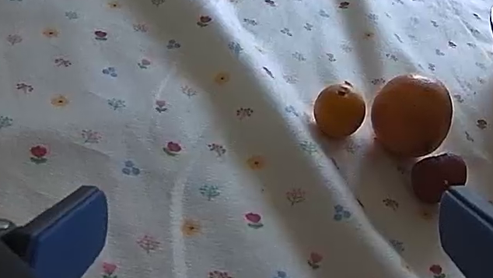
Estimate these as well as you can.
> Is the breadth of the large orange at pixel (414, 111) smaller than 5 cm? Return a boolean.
true
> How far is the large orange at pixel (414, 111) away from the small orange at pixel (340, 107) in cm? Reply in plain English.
It comes to 3.5 cm.
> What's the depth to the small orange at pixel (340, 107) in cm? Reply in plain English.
Around 27.1 cm.
